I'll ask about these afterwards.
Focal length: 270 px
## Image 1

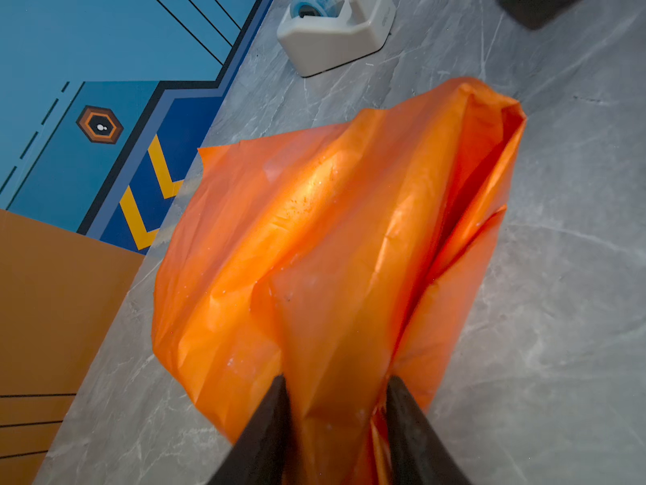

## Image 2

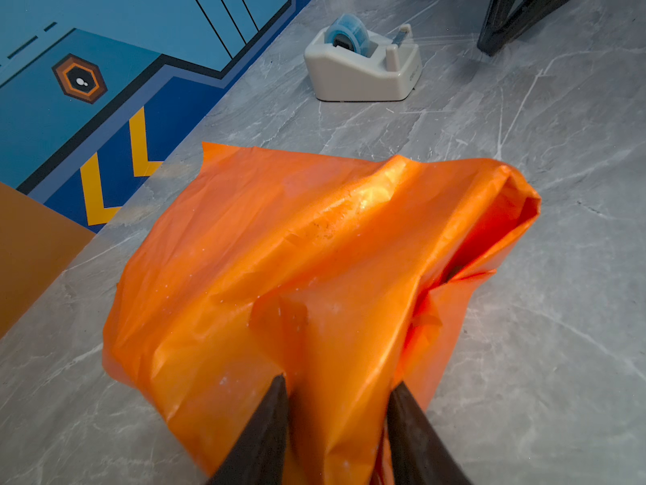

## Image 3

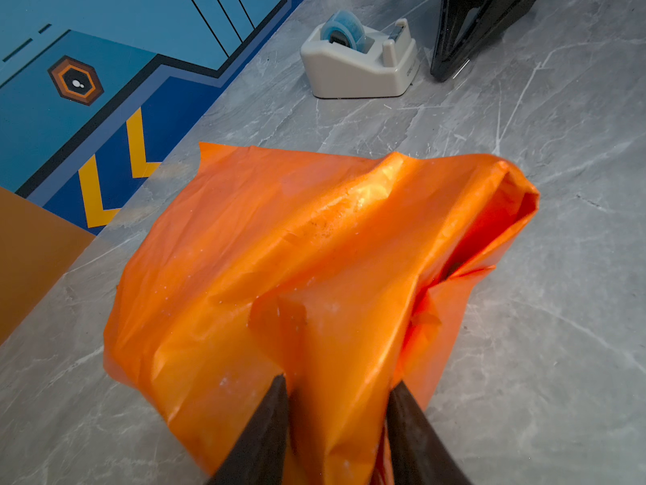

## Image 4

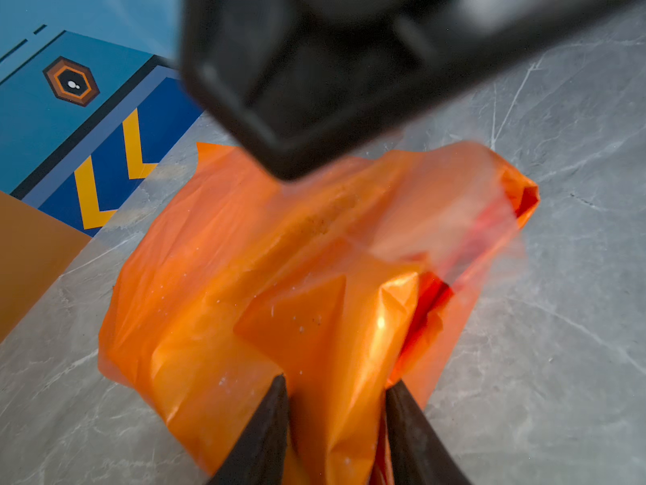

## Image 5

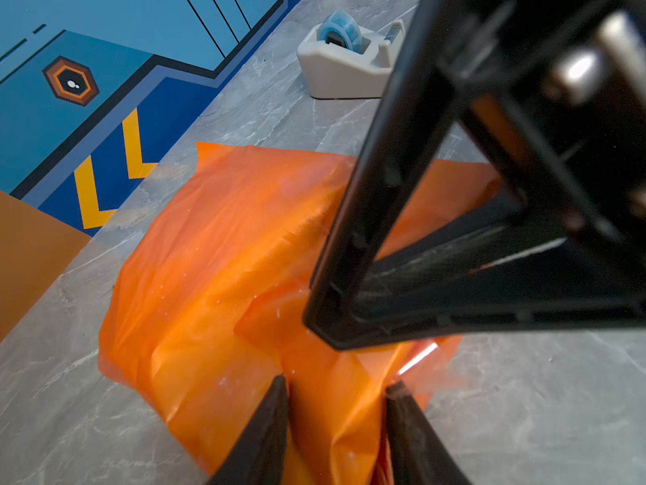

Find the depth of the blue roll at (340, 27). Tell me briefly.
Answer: Roughly 0.261 meters from the viewpoint.
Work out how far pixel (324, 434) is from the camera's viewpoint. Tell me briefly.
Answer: Depth: 0.080 meters.
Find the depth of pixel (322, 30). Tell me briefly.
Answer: Roughly 0.272 meters.
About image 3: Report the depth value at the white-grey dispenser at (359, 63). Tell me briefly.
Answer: 0.261 meters, roughly.
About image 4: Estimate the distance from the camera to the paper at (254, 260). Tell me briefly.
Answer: Close to 0.123 meters.
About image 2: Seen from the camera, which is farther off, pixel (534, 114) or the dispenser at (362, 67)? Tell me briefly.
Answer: Probably the dispenser at (362, 67).
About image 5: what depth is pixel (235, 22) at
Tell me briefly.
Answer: Close to 0.454 meters.
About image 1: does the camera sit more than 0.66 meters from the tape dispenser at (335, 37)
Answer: No.
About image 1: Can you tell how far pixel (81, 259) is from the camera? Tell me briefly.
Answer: Close to 0.394 meters.
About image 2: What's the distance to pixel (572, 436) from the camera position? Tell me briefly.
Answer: 0.116 meters or so.
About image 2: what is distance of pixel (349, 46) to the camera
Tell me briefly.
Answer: I'd say 0.269 meters.
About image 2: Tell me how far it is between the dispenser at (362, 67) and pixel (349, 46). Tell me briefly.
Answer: Close to 0.029 meters.
